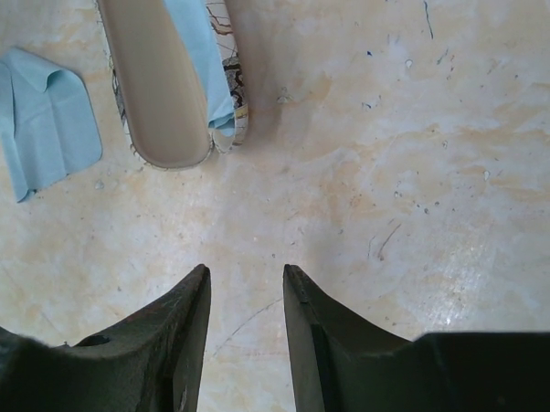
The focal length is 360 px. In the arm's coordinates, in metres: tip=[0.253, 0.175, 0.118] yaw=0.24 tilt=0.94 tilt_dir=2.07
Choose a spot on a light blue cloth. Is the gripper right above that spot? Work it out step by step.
Light blue cloth: at (41, 105)
Going straight down, the gripper lands at: (300, 254)
Gap right in the picture: about -0.236 m
Gap up in the picture: about 0.128 m
Picture right, in the arm's axes = (cos(yaw), sin(yaw)) = (cos(0.24), sin(0.24)) = (0.971, 0.238)
Picture up, in the arm's axes = (-sin(yaw), cos(yaw)) = (-0.238, 0.971)
Move = gap right * picture right + gap up * picture up = -0.236 * (0.971, 0.238) + 0.128 * (-0.238, 0.971) = (-0.260, 0.068) m
Target = tip + move = (0.253, 0.175) + (-0.260, 0.068) = (-0.007, 0.243) m
Length of the move = sqrt((-0.260)^2 + 0.068^2) = 0.269 m
Lined up (within 0.02 m)? 0.269 >= 0.02, so no
